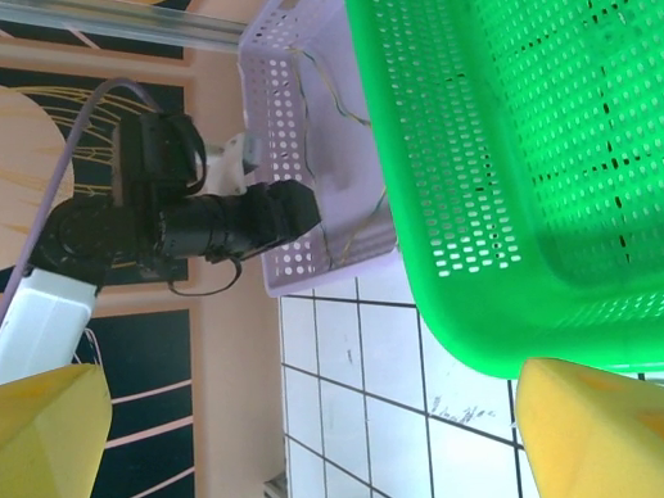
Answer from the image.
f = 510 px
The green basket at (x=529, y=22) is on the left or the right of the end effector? right
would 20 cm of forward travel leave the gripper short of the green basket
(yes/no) Yes.
